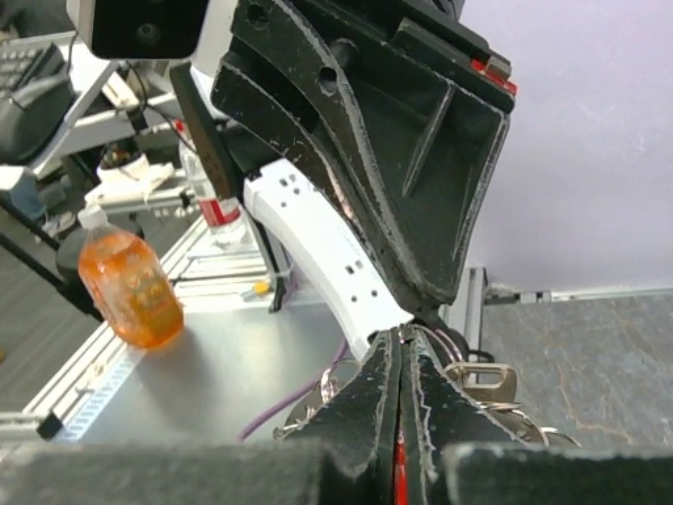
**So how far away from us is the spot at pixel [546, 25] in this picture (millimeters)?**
approximately 619 millimeters

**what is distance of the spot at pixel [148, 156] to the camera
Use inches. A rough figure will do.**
approximately 56 inches

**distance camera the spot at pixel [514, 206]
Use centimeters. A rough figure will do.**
approximately 74 centimeters

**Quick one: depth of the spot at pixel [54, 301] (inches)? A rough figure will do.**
approximately 116 inches

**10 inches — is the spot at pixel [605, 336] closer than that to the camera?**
no

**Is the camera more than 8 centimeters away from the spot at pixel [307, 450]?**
no

